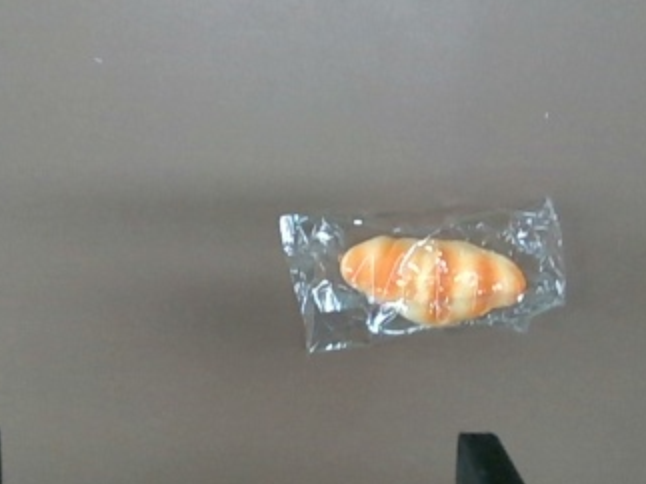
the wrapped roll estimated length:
13 centimetres
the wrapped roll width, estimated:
6 centimetres
